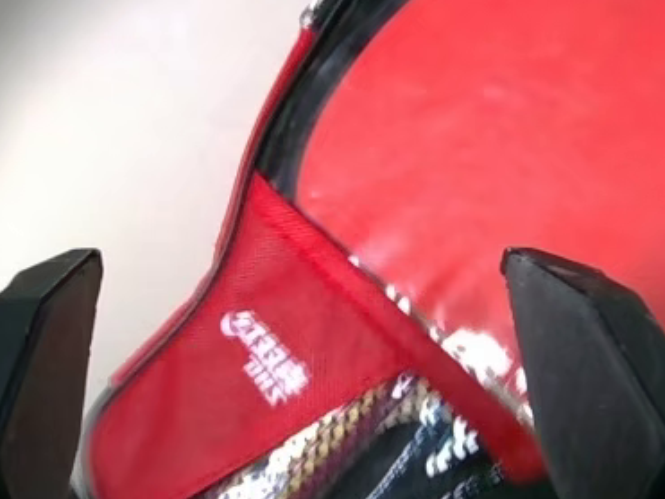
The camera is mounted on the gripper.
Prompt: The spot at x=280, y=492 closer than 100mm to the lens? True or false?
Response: False

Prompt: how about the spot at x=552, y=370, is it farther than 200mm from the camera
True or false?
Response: False

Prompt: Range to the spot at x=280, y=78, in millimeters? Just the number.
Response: 253

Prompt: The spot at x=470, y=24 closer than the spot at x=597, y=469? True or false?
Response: False

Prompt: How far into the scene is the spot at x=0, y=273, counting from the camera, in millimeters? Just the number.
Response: 296

